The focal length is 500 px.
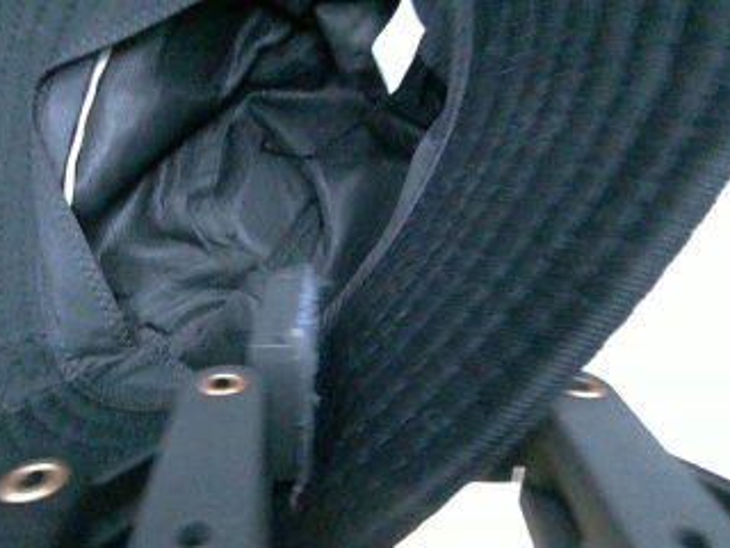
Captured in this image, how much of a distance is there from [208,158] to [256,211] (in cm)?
3.7

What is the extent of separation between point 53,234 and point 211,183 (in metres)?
0.073

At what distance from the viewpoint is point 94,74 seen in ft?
0.705

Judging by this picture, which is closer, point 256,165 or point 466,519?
point 466,519

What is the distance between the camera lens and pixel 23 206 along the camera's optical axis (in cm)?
20.6

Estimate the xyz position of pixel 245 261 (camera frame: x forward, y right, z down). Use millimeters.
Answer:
(221, -54, -6)

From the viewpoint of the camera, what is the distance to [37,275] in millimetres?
204

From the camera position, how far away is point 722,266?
21.4 centimetres

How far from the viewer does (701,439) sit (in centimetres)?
18.5

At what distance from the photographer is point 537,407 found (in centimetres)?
7.3

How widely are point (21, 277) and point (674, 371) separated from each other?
0.267 meters

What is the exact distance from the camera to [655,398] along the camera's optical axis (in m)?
0.192

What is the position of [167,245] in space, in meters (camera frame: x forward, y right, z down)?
(0.227, -0.093, -0.013)

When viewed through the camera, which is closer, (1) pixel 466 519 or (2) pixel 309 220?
(1) pixel 466 519

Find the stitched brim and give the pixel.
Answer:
(482,286)

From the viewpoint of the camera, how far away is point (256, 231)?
0.227 meters

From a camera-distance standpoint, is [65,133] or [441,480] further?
[65,133]
